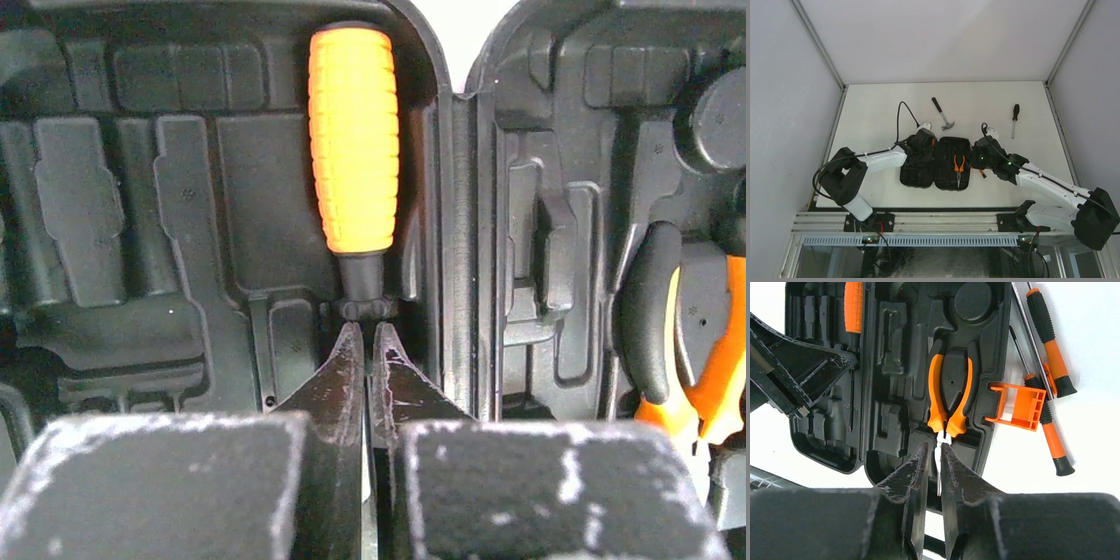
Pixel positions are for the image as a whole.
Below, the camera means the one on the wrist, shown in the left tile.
**How much jaw opening does the orange-handled screwdriver located at (353,140) require?**
approximately 23 mm

**How long is the orange-handled screwdriver located at (353,140) in actual size?**
approximately 76 mm

**Range to the orange-handled screwdriver located at (353,140)?**
approximately 116 mm

